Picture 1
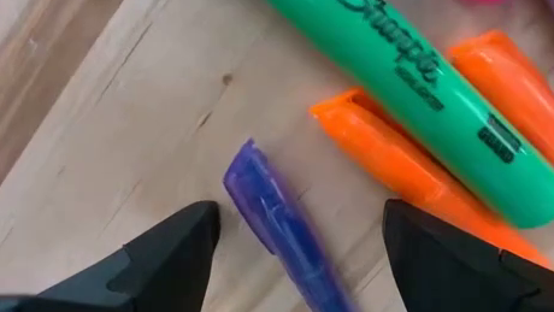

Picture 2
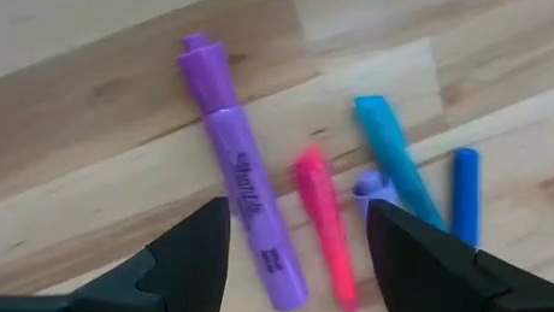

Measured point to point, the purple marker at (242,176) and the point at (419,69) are 0.088 m apart.
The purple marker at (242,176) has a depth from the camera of 0.155 m.
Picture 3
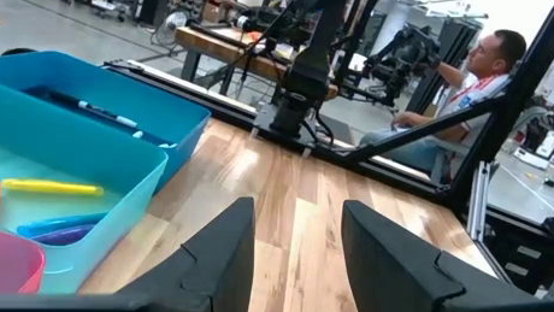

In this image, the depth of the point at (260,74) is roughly 1.620 m.
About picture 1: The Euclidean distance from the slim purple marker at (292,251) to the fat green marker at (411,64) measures 0.048 m.
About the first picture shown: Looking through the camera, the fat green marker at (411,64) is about 0.075 m away.
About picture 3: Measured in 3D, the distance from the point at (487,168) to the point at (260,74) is 1.057 m.
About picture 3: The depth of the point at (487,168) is 0.745 m.
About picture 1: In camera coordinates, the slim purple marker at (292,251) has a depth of 0.091 m.
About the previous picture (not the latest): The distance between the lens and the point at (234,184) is 0.158 m.
